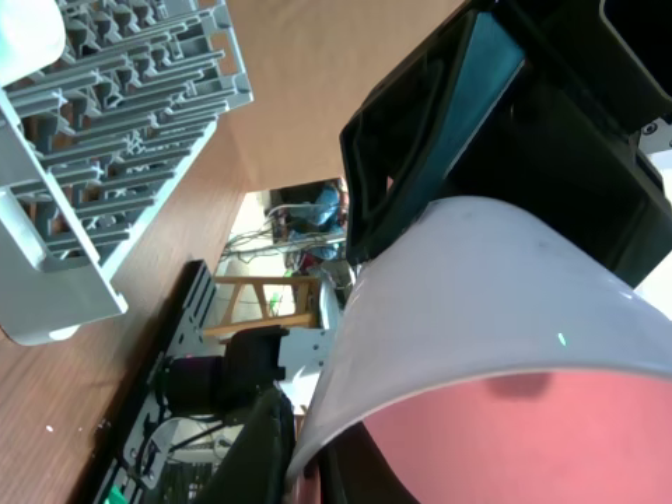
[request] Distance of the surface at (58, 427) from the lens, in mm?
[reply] About 358 millimeters from the camera.
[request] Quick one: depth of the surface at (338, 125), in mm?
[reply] It's roughly 857 millimeters from the lens.
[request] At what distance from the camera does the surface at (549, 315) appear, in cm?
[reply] The camera is 6.7 centimeters from the surface at (549, 315).
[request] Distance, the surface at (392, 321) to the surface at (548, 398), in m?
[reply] Around 0.064 meters.
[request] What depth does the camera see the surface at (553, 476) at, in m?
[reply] Depth: 0.116 meters.
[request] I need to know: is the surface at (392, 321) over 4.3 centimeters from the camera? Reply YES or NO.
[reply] YES.
